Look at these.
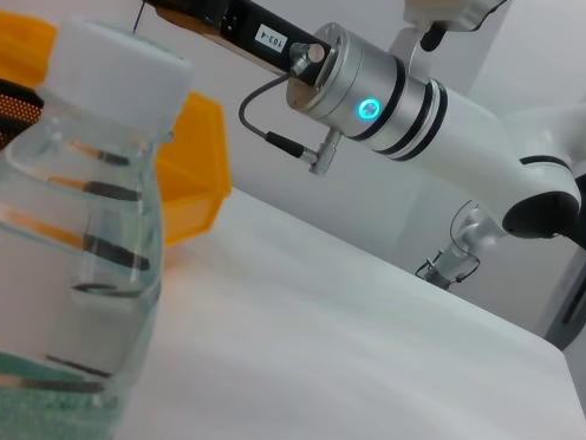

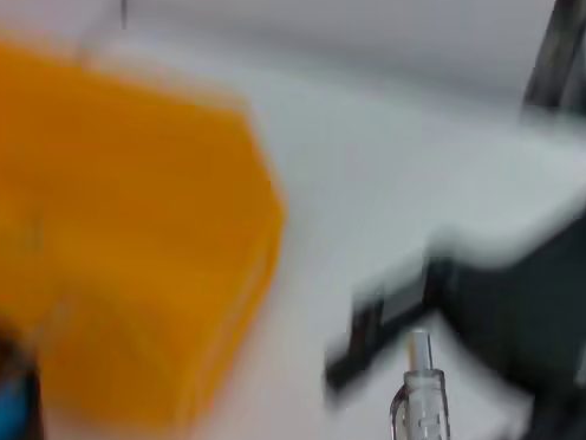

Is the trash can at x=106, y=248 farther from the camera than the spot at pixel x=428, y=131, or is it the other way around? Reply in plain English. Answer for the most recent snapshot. The more distant is the spot at pixel x=428, y=131.
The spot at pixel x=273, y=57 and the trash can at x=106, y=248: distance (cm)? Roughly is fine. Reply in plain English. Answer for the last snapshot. My estimate is 28 centimetres.
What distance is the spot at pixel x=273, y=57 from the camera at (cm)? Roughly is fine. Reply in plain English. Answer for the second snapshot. 64 centimetres, roughly.
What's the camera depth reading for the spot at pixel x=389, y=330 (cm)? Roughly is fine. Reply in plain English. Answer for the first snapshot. Roughly 61 centimetres from the viewpoint.
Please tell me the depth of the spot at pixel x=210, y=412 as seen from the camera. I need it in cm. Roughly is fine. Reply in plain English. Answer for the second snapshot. Close to 37 centimetres.
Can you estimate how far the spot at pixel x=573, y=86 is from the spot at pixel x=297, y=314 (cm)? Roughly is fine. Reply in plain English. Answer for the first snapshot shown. Roughly 190 centimetres in a straight line.
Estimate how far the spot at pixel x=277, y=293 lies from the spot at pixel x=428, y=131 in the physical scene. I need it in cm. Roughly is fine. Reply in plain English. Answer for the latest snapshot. I'd say 21 centimetres.
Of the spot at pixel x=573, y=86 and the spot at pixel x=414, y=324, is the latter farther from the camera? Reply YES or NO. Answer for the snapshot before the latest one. NO
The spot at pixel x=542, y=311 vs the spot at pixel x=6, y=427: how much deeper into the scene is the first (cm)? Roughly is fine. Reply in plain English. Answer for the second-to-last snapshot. I'd say 192 centimetres.
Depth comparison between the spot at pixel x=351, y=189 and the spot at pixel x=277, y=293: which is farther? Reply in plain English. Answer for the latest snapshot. My answer is the spot at pixel x=351, y=189.
